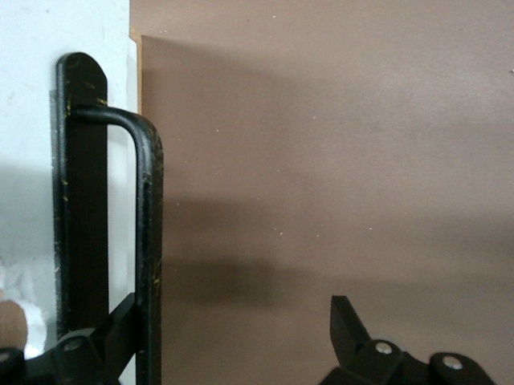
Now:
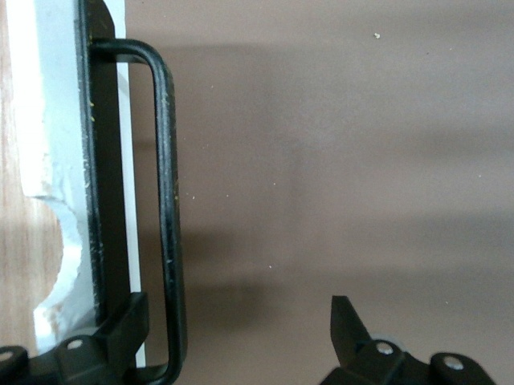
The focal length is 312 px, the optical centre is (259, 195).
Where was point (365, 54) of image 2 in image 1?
[496, 94]
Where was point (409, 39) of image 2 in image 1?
out of view
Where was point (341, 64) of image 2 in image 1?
[464, 103]
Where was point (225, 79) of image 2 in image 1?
[328, 110]
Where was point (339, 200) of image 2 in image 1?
[441, 253]
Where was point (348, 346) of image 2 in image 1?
on the gripper
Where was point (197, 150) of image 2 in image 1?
[289, 184]
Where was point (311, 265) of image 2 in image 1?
[399, 318]
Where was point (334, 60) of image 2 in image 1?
[456, 98]
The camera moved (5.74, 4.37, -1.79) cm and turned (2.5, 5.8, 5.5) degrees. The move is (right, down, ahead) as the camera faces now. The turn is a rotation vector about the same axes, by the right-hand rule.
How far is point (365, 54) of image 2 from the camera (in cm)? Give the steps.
In image 1: (496, 94)
Lens distortion: small
Corrected for the turn = (496, 94) rotated by (-2.5, -5.8, -5.5) degrees = (438, 96)
Disparity in x = 438 - 365 = 73 px
Pixels from centre = 438 - 259 = 179 px
Depth = (focal length · move right - pixels from centre · move ahead) / disparity = (312 · 5.74 - 179 · (-1.79)) / 73 = (1790.88 - (-320.41)) / 73 = 2111.29 / 73 = 28.9 cm
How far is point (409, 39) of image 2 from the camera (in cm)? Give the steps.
In image 1: out of view, so can't triangulate
Estimated depth ≈ 28.6 cm
